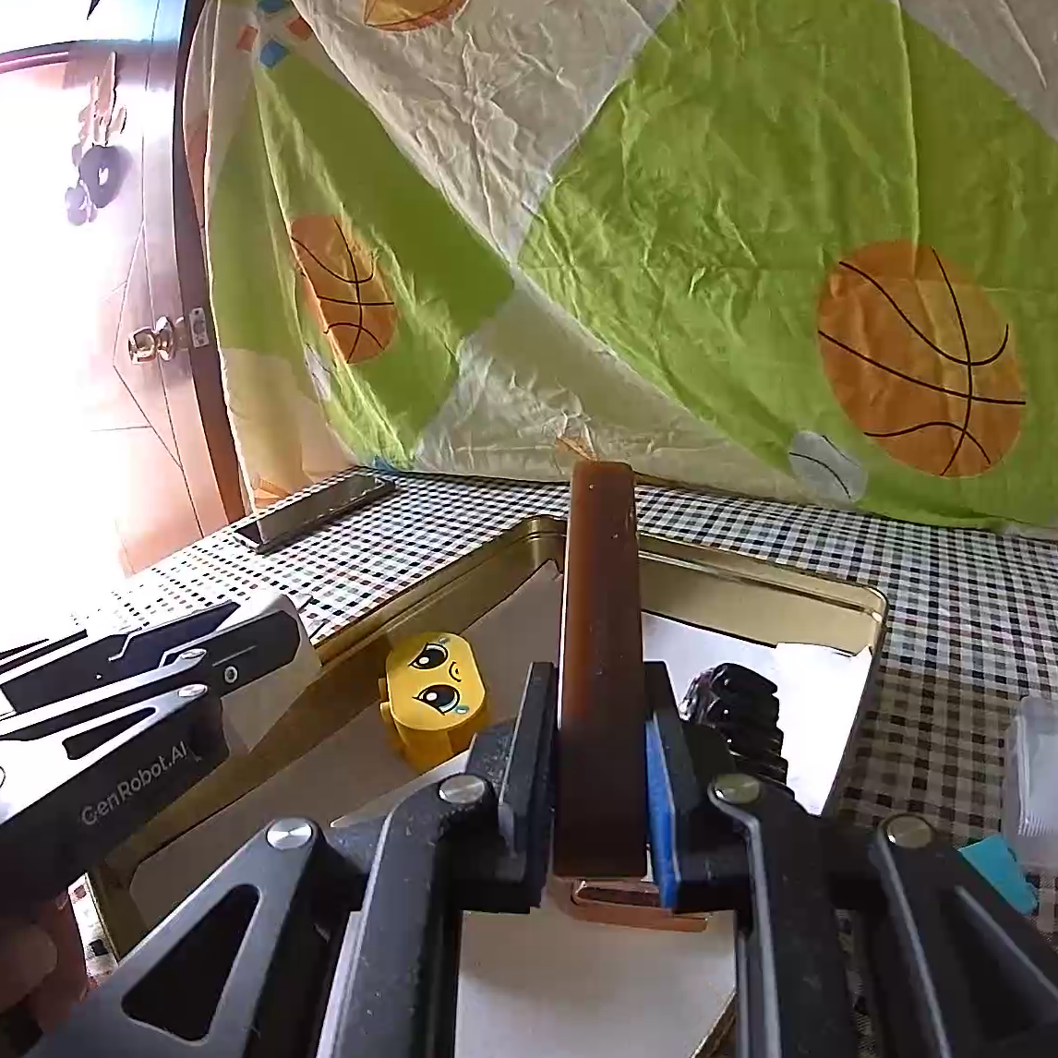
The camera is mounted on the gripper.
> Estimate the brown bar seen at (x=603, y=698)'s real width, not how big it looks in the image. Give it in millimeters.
16 millimeters
